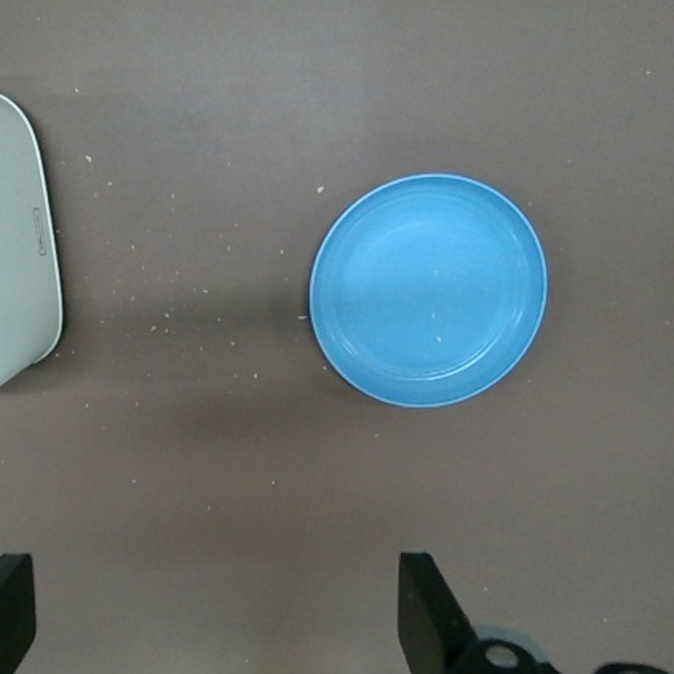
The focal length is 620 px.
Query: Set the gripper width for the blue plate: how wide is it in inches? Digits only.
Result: 7.8
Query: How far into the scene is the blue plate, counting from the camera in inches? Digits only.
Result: 21.1
